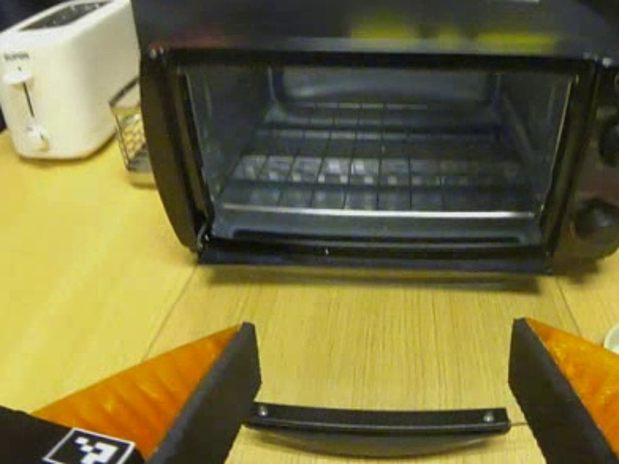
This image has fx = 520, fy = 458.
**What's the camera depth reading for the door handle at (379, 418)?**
9.7 inches

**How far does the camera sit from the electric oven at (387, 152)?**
16.4 inches

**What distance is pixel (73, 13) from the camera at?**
19.8 inches

